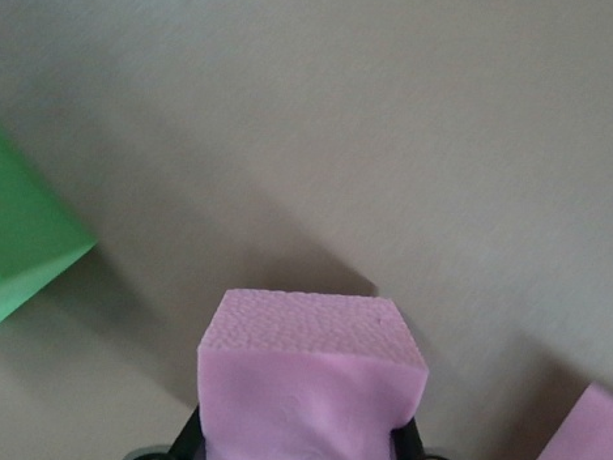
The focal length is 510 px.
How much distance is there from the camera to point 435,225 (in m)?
0.19

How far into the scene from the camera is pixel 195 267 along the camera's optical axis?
7.56 inches

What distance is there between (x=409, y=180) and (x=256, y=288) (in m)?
0.07

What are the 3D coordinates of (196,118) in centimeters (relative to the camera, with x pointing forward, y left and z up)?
(18.4, 3.9, 4.0)

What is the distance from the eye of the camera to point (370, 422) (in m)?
0.13

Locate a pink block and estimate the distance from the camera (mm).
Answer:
(306, 388), 126 mm

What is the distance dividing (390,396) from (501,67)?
0.408ft

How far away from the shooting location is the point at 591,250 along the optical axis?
0.622ft

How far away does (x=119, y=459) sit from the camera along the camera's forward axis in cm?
20.4

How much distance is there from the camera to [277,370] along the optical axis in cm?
12.5

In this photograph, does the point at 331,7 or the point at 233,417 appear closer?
the point at 233,417

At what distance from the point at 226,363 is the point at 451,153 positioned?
0.369ft

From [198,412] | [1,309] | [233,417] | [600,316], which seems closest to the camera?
[233,417]

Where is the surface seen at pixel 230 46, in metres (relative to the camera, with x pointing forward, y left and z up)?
(0.180, 0.026, 0.064)

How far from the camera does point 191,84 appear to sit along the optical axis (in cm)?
18.2

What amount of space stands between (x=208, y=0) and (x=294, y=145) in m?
0.06

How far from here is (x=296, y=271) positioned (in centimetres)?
19.2
